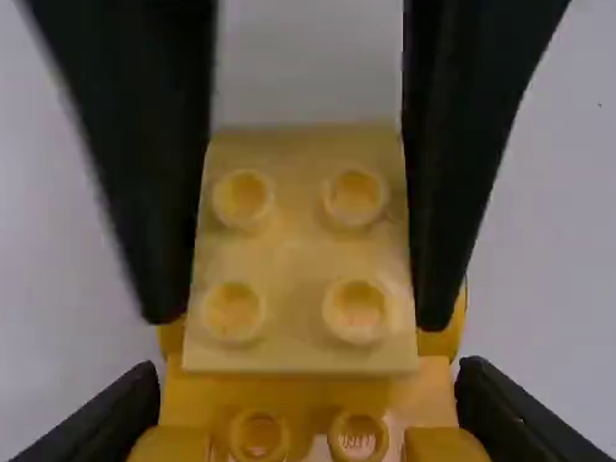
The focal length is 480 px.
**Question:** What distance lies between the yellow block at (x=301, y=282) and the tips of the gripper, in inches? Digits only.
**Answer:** 1.2

